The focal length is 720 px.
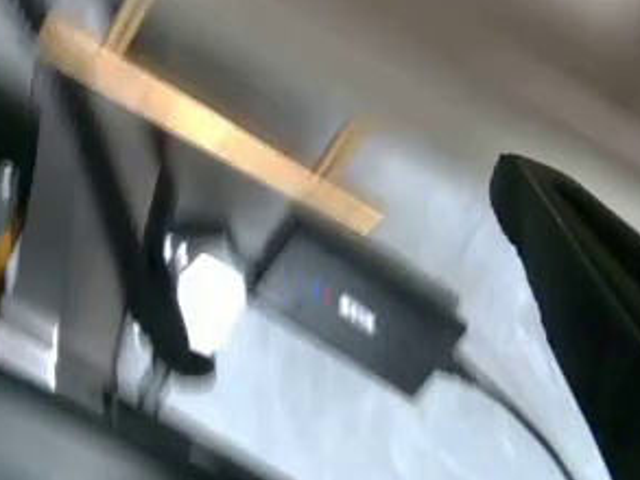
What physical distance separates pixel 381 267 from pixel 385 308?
1.74 inches

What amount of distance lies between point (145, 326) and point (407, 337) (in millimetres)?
352

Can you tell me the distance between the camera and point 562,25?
365 millimetres

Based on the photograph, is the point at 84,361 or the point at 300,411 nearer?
the point at 84,361

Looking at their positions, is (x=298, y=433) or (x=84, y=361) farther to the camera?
(x=298, y=433)

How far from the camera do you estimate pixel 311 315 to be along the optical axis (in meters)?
0.785

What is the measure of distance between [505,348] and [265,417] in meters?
0.281

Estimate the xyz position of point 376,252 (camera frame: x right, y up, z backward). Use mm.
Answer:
(57, -12, -793)

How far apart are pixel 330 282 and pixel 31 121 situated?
387 mm

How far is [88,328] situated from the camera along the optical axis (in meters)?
0.527

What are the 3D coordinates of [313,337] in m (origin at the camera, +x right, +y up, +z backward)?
(-0.011, -0.105, -0.795)

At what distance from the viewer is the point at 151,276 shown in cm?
51.6

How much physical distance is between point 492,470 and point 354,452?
0.156 metres

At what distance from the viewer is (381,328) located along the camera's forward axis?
2.614ft

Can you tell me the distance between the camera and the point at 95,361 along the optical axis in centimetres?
53.7

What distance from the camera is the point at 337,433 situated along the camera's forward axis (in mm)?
876

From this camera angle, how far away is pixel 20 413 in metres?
0.280

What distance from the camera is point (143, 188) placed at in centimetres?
50.2

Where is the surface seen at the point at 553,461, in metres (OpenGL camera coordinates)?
(0.255, -0.248, -0.883)

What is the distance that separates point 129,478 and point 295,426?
0.593m
